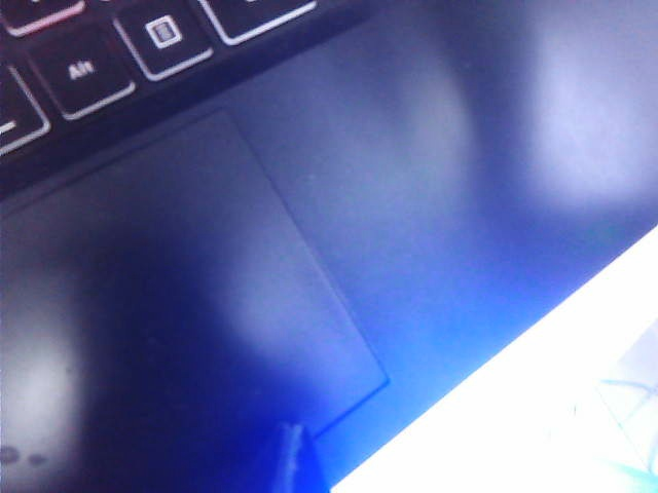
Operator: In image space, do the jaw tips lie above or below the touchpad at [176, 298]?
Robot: below
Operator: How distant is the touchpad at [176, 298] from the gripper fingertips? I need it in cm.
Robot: 3.7
